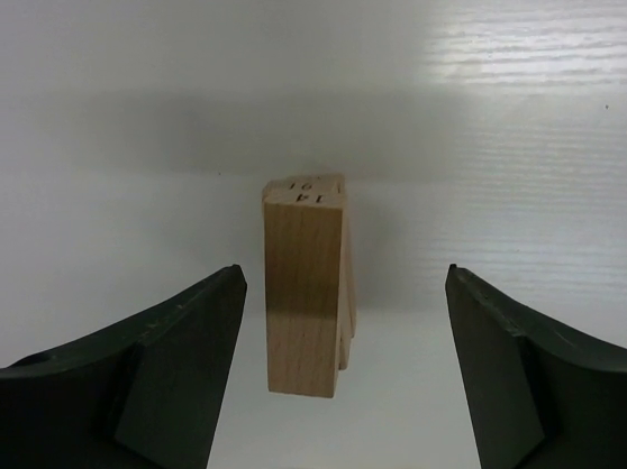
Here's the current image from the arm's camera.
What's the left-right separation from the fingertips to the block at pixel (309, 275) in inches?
left: 0.4
